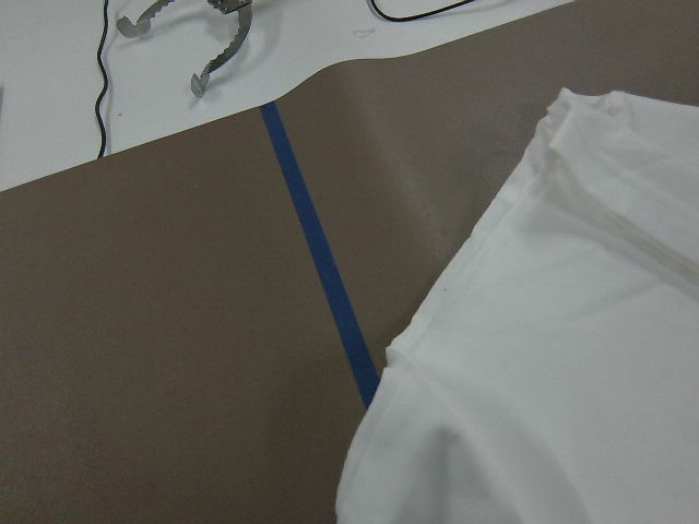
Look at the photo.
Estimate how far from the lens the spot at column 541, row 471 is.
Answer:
~7.9 inches
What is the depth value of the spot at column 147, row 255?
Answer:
~10.8 inches
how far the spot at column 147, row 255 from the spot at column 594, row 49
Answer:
~11.5 inches
